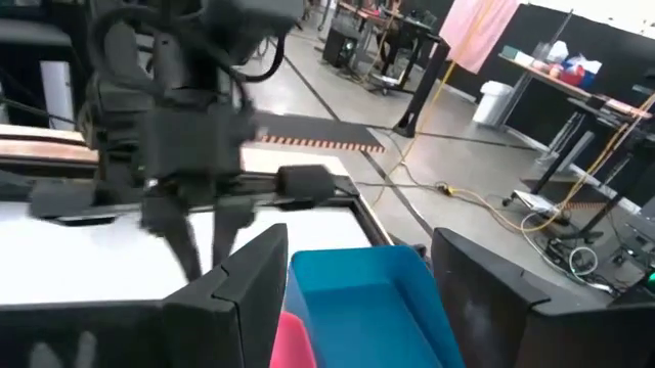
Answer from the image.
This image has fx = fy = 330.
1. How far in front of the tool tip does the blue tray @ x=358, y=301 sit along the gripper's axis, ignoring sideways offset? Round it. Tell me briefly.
26 cm along the approach axis.
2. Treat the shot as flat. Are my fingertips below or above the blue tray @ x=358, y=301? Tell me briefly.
The fingertips appear above the blue tray @ x=358, y=301 in the shot.
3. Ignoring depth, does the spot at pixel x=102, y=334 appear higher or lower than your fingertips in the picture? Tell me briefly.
In the picture, the spot at pixel x=102, y=334 appears lower than the fingertips.
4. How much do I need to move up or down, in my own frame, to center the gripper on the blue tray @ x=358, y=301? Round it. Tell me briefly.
Should be 24 cm down.
